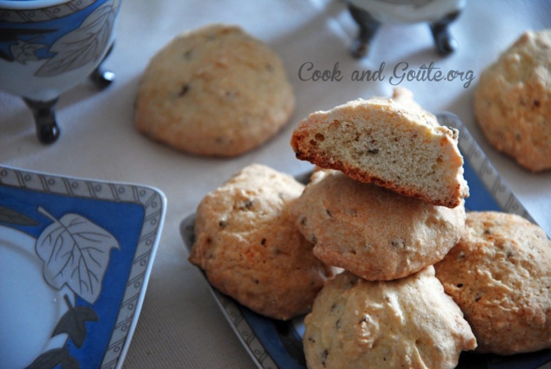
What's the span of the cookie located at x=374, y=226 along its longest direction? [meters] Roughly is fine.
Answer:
0.05 m
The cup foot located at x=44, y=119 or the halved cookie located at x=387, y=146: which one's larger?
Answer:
The halved cookie
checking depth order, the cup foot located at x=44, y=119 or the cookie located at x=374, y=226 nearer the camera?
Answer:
The cookie
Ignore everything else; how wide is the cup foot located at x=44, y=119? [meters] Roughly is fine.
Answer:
0.01 m
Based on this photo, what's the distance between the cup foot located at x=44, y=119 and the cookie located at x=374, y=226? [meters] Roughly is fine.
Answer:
0.16 m
